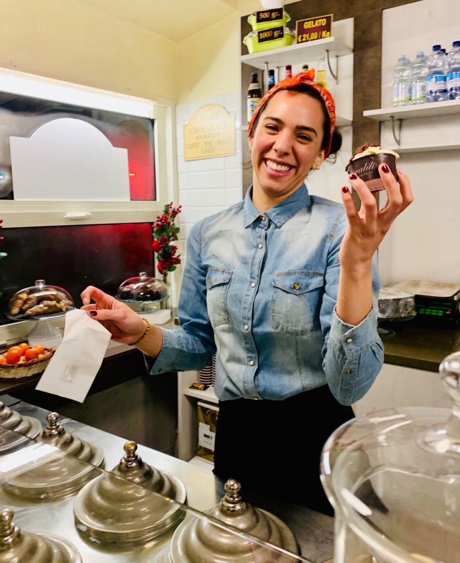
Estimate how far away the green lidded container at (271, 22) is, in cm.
241.4
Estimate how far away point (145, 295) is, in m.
2.83
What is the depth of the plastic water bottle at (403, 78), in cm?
219.1
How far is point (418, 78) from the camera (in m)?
2.16
